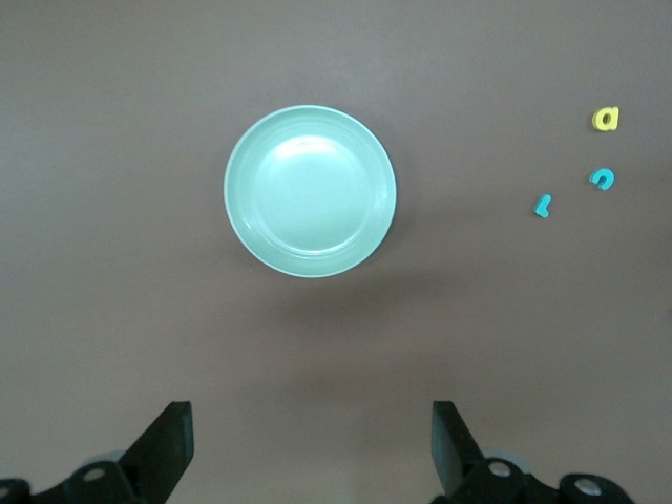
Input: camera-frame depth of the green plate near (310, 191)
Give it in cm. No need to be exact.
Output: 48 centimeters
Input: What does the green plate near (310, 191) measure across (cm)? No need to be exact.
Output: 20 centimeters
